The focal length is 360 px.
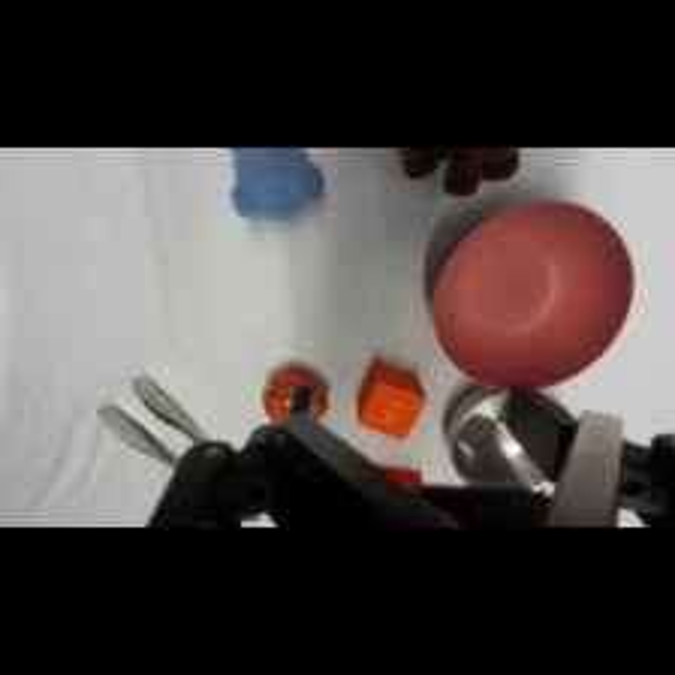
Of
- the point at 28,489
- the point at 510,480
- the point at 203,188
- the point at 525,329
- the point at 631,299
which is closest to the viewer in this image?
the point at 631,299

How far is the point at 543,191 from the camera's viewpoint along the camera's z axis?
352 millimetres

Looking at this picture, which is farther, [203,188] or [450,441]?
[450,441]

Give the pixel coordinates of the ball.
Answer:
(290, 393)

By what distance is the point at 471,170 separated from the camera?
32.4cm

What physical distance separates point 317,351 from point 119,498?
13.57 inches

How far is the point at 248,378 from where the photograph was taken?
1.401ft

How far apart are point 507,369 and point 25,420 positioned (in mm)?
571

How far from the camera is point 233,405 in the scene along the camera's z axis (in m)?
0.44

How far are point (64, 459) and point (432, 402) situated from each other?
0.47 metres

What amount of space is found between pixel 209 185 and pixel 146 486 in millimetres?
389

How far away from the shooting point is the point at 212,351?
416 millimetres

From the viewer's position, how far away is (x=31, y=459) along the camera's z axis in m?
0.47

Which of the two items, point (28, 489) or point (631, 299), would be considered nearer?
point (631, 299)

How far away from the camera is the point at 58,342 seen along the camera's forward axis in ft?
1.37

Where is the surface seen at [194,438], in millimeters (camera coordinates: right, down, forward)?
(-175, 117, 441)

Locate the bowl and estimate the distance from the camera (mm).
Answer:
(531, 296), 381 mm

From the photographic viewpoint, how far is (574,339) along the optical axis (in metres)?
0.36

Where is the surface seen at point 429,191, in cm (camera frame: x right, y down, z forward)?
(8.8, -14.7, 35.4)
